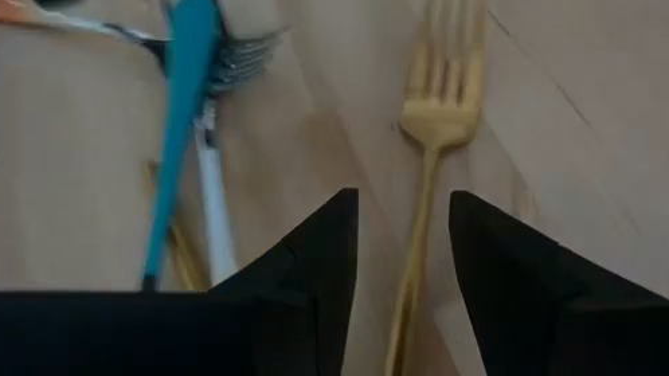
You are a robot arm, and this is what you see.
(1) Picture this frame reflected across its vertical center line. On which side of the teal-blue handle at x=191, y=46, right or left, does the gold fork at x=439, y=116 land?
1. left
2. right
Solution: 1.
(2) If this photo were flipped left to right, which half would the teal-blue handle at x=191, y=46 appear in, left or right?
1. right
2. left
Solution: 1.
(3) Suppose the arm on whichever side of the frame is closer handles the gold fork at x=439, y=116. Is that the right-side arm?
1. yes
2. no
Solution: 1.
